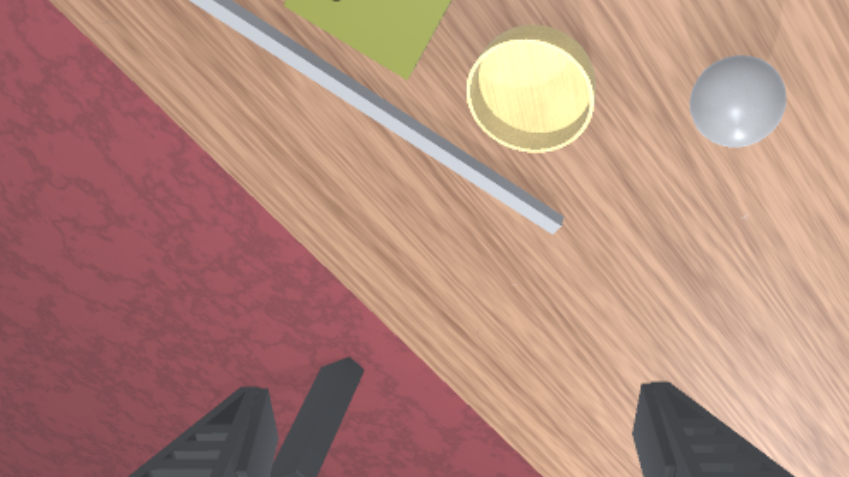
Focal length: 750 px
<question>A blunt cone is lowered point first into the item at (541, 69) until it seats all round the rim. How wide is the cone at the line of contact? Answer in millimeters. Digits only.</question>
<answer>59</answer>
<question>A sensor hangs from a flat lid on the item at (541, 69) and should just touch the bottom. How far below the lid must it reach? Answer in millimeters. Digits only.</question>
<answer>14</answer>
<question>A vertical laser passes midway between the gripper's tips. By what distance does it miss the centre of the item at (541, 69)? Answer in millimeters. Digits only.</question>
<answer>83</answer>
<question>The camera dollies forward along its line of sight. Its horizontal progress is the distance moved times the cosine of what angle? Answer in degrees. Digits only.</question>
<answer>44</answer>
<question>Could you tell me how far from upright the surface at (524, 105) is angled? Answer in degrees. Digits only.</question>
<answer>90</answer>
